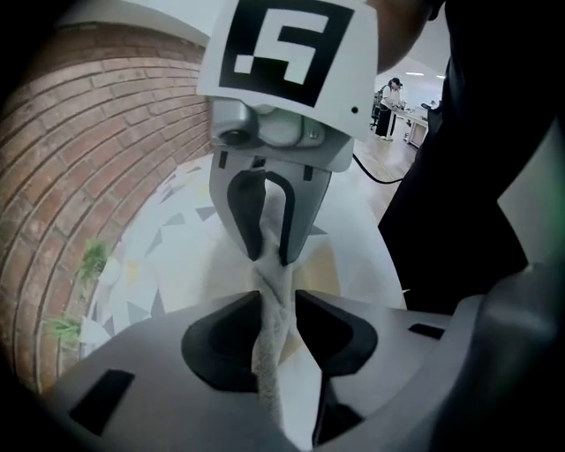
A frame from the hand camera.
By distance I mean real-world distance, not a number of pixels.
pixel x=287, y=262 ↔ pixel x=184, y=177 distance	18.6 in
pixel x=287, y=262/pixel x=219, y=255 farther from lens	pixel x=219, y=255
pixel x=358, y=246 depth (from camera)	6.1 in
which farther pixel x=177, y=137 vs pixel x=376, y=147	pixel x=376, y=147
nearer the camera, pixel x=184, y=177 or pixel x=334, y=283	pixel x=334, y=283
